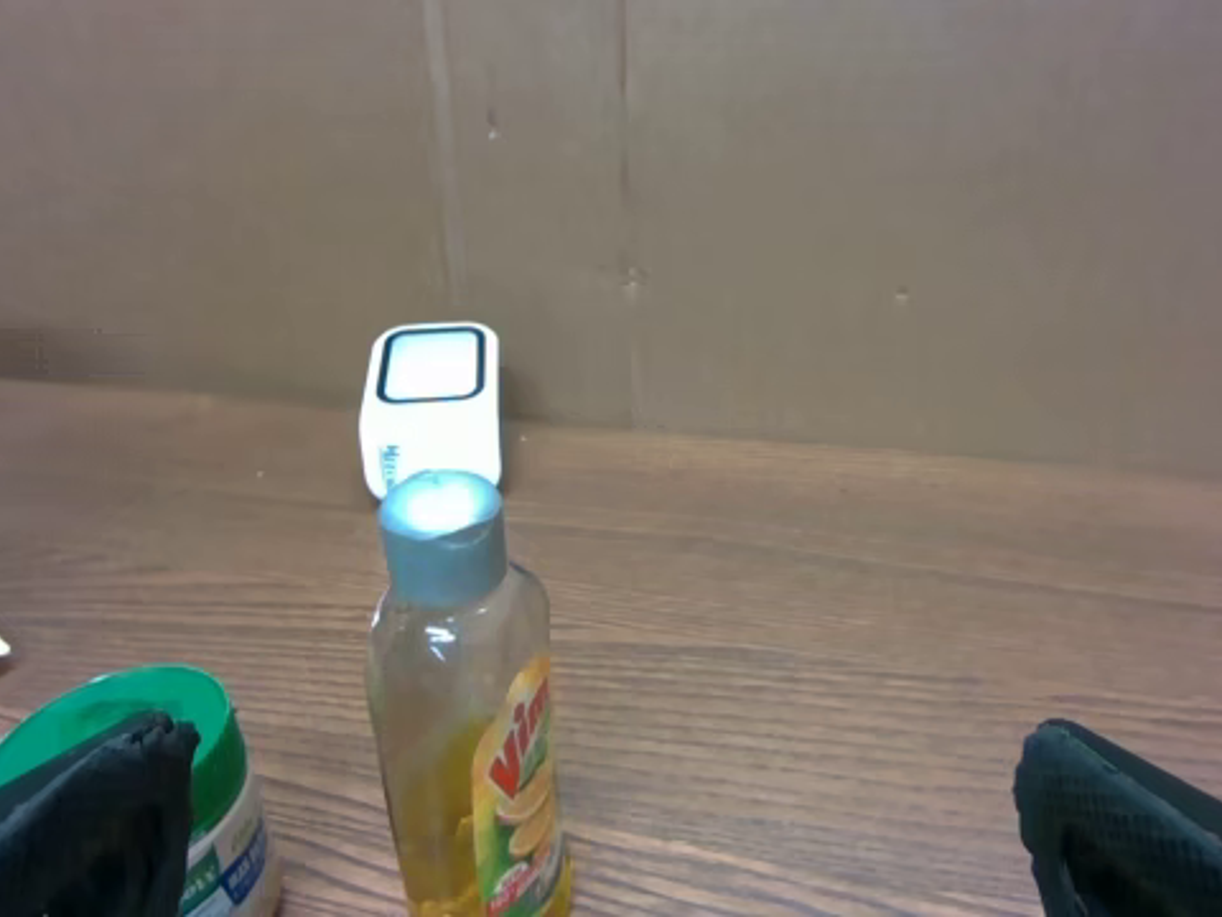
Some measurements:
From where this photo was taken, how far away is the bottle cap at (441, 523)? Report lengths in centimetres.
It's 20.3 centimetres away.
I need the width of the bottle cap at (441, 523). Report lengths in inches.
About 1.2 inches across.
